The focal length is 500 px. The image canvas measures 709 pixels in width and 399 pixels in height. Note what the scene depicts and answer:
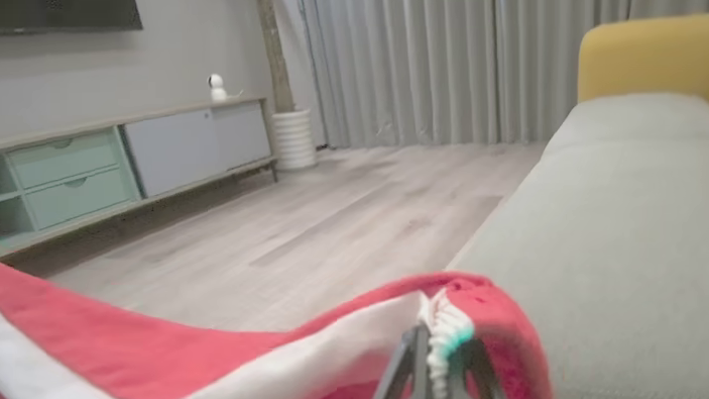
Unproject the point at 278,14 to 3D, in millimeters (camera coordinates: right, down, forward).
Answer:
(-494, -1239, 3836)

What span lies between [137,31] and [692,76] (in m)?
2.684

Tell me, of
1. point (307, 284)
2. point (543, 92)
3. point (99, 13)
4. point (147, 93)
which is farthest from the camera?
point (543, 92)

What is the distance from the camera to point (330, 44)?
4.084 m

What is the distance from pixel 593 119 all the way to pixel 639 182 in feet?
3.195

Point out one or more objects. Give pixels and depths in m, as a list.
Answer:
- sofa [695, 281]: 0.467 m

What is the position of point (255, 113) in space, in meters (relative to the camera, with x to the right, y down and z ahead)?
(-0.541, -0.464, 3.072)

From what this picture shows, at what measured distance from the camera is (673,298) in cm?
44.6

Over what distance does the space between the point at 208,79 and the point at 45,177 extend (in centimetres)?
135.0

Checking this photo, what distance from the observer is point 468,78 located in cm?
362.2

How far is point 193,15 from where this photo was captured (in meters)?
3.173

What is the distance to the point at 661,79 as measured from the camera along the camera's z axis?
7.373 ft

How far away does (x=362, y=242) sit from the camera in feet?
6.211

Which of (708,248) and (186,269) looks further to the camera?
(186,269)

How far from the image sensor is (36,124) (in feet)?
7.902

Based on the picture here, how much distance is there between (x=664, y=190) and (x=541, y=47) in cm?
283.2

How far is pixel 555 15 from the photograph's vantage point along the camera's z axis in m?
3.250

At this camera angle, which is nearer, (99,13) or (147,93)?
(99,13)
